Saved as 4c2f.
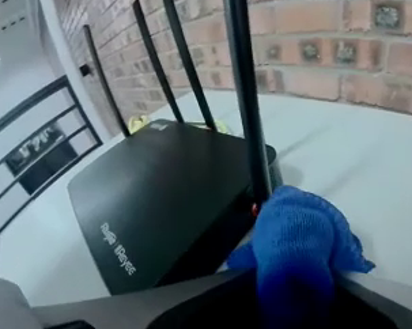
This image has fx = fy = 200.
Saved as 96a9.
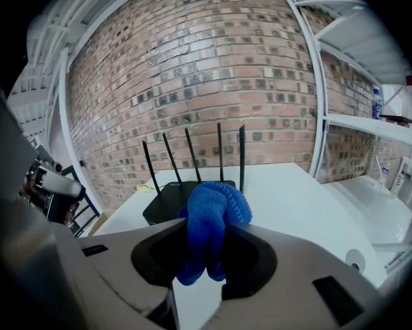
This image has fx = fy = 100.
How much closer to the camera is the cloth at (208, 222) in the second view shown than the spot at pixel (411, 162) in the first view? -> 7.7 centimeters
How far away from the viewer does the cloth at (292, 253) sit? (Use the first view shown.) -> 7.4 centimeters
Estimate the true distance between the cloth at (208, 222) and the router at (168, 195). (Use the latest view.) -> 27.3 centimeters
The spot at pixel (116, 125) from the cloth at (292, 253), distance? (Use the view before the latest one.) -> 199.6 centimeters
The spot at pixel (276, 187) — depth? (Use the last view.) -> 32.5 centimeters
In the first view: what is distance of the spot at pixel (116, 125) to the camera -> 186.1 centimeters
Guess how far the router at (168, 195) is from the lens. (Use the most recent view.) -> 31.1 centimeters
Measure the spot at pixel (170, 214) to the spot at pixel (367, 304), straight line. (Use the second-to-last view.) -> 15.0 centimeters
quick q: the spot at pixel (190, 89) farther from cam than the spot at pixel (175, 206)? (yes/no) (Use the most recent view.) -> yes
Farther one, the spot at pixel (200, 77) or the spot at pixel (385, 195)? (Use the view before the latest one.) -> the spot at pixel (200, 77)
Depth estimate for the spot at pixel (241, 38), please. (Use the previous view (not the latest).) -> 9.1 centimeters
